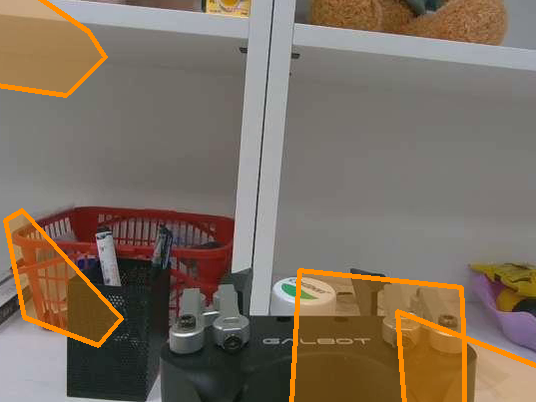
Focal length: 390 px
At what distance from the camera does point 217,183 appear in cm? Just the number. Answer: 59.6
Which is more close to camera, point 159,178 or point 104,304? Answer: point 104,304
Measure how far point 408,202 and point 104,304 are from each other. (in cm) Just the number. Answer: 45.4
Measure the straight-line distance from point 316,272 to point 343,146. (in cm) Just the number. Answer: 20.4
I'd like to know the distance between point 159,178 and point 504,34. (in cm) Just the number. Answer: 47.2
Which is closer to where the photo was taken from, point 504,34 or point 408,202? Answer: point 504,34
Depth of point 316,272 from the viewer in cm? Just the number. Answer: 62.6
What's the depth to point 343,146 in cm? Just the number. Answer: 58.7
